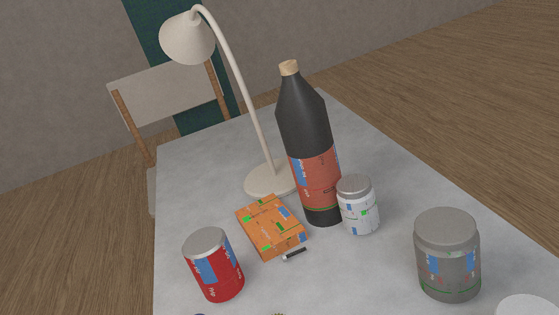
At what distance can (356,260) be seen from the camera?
649 millimetres

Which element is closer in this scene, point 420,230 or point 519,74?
point 420,230

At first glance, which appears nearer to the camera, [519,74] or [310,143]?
[310,143]

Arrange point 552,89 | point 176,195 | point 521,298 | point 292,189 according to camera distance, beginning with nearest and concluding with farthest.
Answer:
1. point 521,298
2. point 292,189
3. point 176,195
4. point 552,89

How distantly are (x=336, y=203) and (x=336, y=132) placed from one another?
14.79 inches

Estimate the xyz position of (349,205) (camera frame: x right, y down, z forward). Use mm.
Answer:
(119, 81, 661)

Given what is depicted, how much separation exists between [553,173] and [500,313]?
156.7cm

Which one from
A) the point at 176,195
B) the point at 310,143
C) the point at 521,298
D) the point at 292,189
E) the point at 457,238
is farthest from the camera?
the point at 176,195

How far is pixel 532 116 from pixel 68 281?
2525 mm

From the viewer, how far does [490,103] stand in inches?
90.76

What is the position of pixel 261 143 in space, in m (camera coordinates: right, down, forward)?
(-0.040, -0.031, 0.876)

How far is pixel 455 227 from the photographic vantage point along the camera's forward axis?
0.502 metres

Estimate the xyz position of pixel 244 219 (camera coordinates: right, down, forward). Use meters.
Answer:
(-0.070, 0.124, 0.787)

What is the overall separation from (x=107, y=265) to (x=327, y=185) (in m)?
1.648

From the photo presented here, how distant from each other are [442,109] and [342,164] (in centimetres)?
174.3

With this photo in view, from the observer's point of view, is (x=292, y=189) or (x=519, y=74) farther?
(x=519, y=74)

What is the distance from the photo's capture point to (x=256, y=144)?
3.704 ft

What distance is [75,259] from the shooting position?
81.80 inches

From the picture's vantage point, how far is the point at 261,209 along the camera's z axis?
0.801 metres

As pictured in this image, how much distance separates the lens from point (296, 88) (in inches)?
24.78

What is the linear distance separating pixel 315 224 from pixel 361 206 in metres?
0.123

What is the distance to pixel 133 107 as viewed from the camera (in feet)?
5.195

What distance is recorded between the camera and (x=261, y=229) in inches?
29.34
